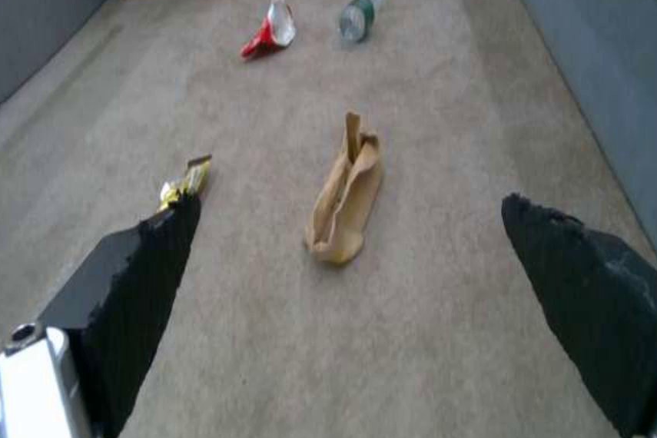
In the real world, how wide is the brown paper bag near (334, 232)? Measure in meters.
Best guess: 0.070 meters.

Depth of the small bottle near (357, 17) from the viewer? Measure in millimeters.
Approximately 771 millimeters.

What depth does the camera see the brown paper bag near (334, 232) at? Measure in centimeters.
Around 43.1 centimeters.

